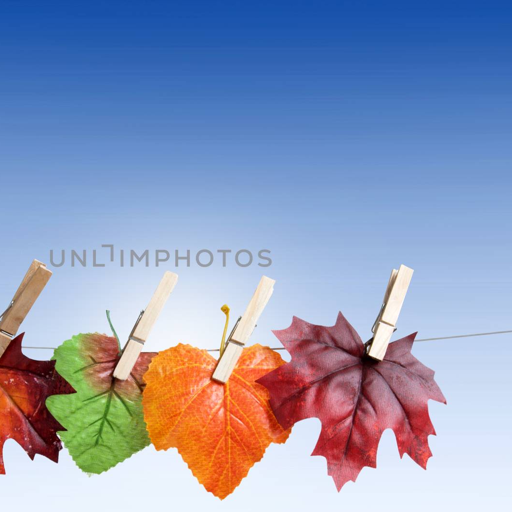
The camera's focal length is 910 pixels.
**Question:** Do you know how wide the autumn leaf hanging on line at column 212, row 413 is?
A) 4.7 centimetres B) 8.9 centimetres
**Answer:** B

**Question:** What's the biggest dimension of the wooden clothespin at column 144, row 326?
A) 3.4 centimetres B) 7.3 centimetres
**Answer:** B

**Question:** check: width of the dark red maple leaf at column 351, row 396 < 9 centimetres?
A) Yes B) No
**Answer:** B

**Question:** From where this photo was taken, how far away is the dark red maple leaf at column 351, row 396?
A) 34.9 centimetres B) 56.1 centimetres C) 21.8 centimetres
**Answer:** B

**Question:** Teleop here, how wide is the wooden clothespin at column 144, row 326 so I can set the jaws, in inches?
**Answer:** 0.4 inches

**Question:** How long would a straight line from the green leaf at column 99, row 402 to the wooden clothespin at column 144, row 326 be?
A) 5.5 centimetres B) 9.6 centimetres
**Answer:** A

